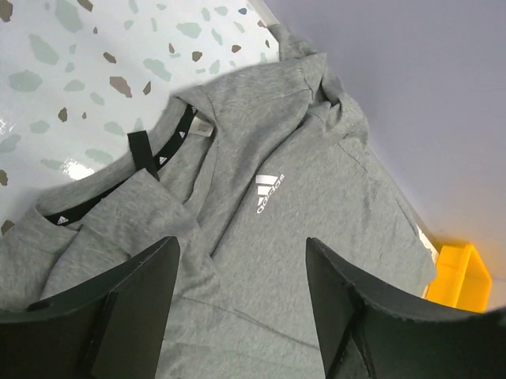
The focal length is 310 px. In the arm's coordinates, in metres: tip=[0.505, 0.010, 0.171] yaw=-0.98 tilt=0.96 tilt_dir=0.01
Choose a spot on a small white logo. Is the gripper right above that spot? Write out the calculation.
Small white logo: pixel (267, 183)
Going straight down, the gripper lands at: (139, 208)
Offset right in the image ≈ 0.139 m
Offset up in the image ≈ 0.017 m
Image right, in the arm's axes = (cos(yaw), sin(yaw)) = (cos(-0.98), sin(-0.98)) = (0.557, -0.830)
Image up, in the arm's axes = (-sin(yaw), cos(yaw)) = (0.830, 0.557)
Move = offset right × image right + offset up × image up = 0.139 × (0.557, -0.830) + 0.017 × (0.830, 0.557) = (0.092, -0.106) m
New position = tip + move = (0.505, 0.010) + (0.092, -0.106) = (0.597, -0.096) m
Length of the move = √(0.092² + (-0.106)²) = 0.140 m
Lined up (within 0.02 m)? 0.140 ≥ 0.02, so no
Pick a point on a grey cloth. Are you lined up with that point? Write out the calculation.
Grey cloth: pixel (285, 120)
Going straight down, the gripper lands at: (139, 208)
Offset right in the image ≈ 0.156 m
Offset up in the image ≈ 0.087 m
Image right, in the arm's axes = (cos(yaw), sin(yaw)) = (cos(-0.98), sin(-0.98)) = (0.557, -0.830)
Image up, in the arm's axes = (-sin(yaw), cos(yaw)) = (0.830, 0.557)
Move = offset right × image right + offset up × image up = 0.156 × (0.557, -0.830) + 0.087 × (0.830, 0.557) = (0.159, -0.081) m
New position = tip + move = (0.505, 0.010) + (0.159, -0.081) = (0.664, -0.071) m
Length of the move = √(0.159² + (-0.081)²) = 0.178 m
Lined up (within 0.02 m)? 0.178 ≥ 0.02, so no
